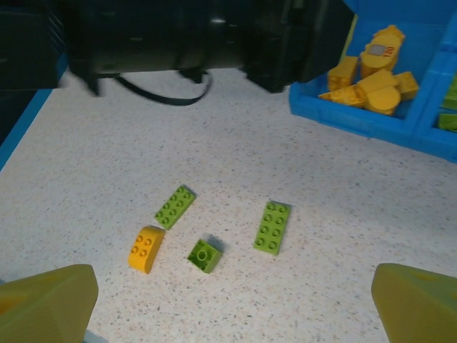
Query: Is the curved orange brick inside 40 centimetres of the manipulator's finger tips? Yes or no?
Result: yes
